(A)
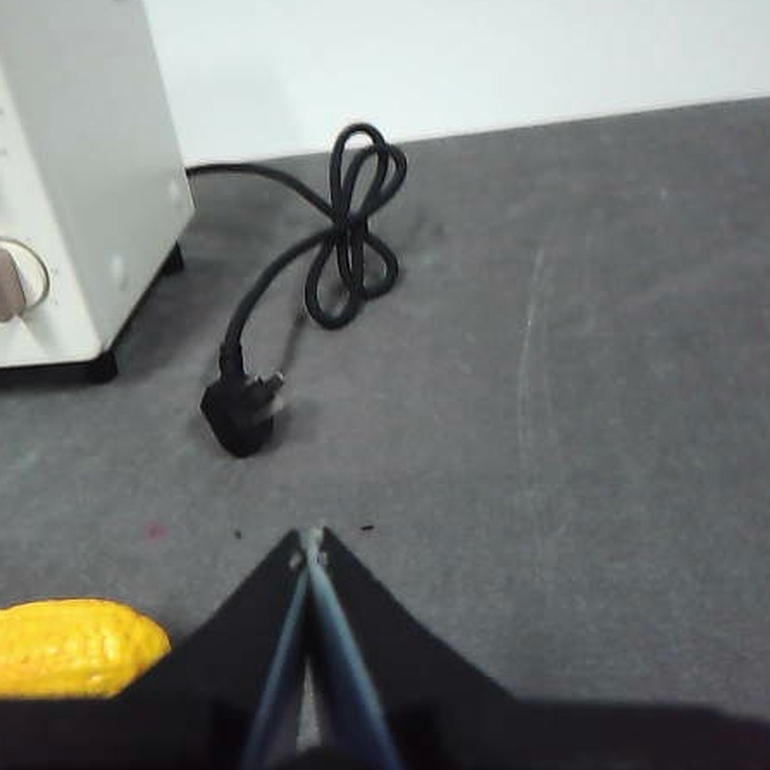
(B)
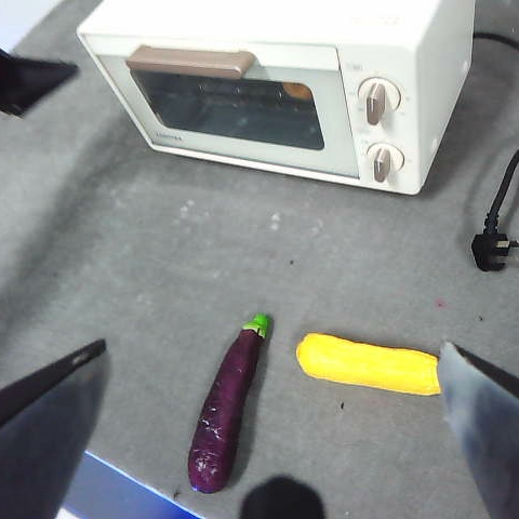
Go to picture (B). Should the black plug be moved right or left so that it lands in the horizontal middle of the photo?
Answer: left
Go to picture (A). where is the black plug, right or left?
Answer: left
